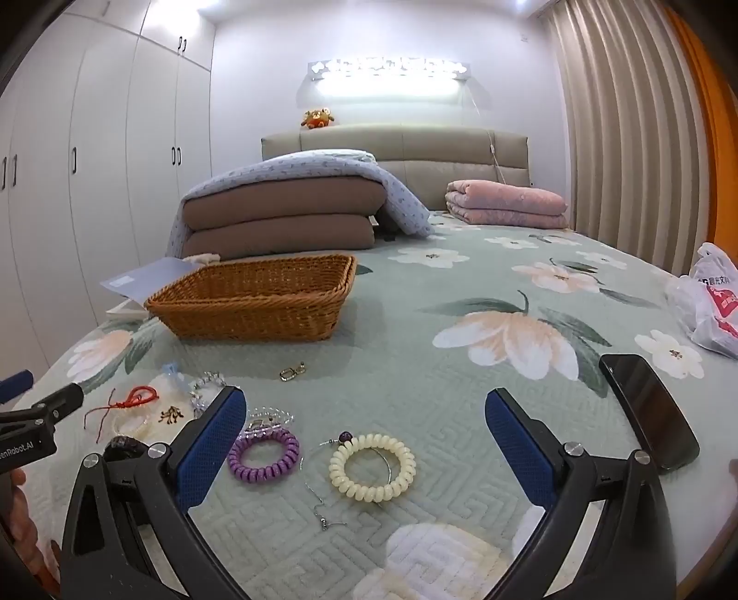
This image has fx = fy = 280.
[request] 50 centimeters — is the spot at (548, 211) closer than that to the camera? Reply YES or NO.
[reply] NO
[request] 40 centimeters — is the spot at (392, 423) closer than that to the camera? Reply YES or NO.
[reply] YES
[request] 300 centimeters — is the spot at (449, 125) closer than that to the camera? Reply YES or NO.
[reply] YES
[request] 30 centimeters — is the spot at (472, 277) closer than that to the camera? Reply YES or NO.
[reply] NO
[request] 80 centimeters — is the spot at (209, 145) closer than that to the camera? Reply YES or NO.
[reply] NO
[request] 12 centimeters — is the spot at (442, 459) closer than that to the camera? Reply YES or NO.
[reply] NO
